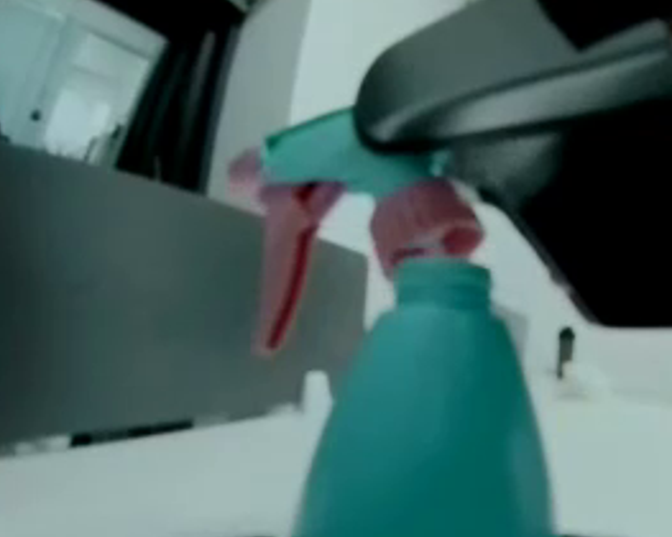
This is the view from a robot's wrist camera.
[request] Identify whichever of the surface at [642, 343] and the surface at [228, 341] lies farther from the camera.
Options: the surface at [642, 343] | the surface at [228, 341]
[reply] the surface at [642, 343]
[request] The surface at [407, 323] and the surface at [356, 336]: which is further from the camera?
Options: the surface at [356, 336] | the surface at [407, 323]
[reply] the surface at [356, 336]
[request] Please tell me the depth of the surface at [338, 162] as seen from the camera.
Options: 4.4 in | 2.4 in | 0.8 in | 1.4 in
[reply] 4.4 in
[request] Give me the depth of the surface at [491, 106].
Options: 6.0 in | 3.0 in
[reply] 3.0 in
